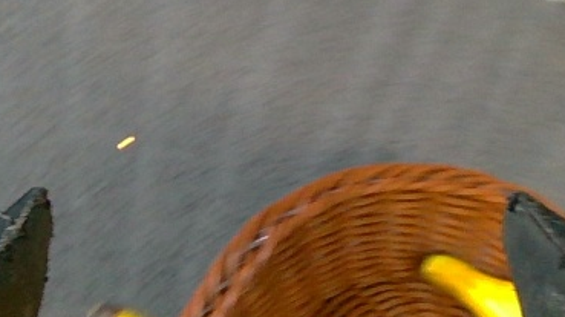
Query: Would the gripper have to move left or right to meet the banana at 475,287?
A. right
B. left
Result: A. right
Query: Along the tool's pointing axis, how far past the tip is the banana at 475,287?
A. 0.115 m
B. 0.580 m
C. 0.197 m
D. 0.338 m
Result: A. 0.115 m
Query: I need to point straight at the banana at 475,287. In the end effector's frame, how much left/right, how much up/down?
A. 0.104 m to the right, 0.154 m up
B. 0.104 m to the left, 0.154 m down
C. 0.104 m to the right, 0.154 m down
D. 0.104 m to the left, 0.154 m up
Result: C. 0.104 m to the right, 0.154 m down
